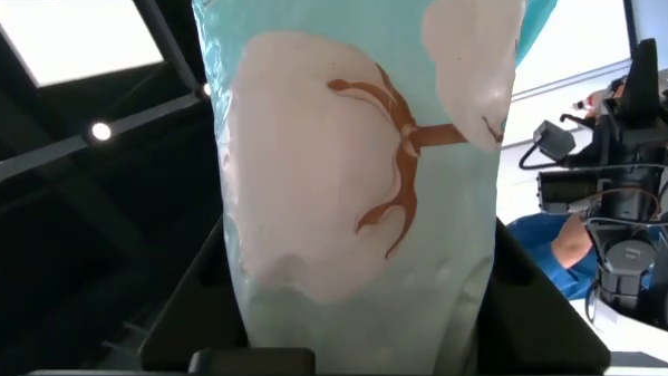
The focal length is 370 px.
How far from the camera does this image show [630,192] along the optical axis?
421 mm

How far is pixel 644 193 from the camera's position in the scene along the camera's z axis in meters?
0.415

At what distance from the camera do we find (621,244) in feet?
1.512

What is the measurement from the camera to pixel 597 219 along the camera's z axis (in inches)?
17.62
